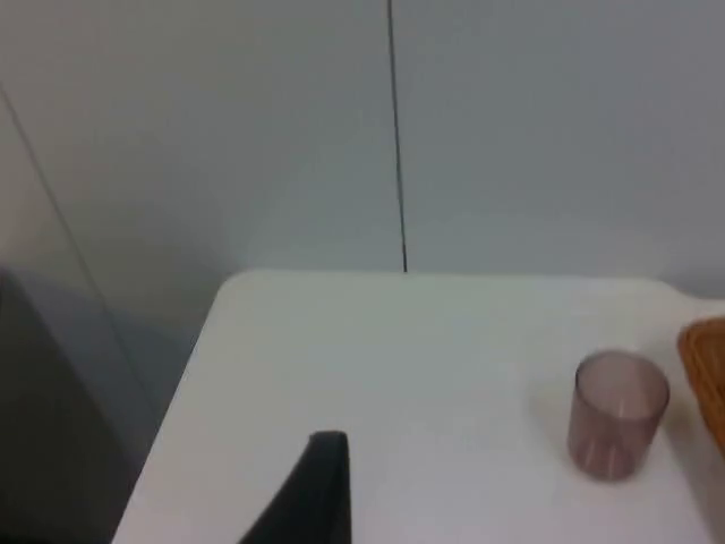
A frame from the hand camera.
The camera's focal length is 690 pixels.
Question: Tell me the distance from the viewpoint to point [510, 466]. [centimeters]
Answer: 59.8cm

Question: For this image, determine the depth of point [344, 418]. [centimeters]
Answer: 64.6cm

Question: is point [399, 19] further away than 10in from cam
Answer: Yes

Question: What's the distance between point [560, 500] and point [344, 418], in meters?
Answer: 0.200m

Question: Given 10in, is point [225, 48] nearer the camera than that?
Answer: No

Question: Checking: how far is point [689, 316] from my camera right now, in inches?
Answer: 28.0in

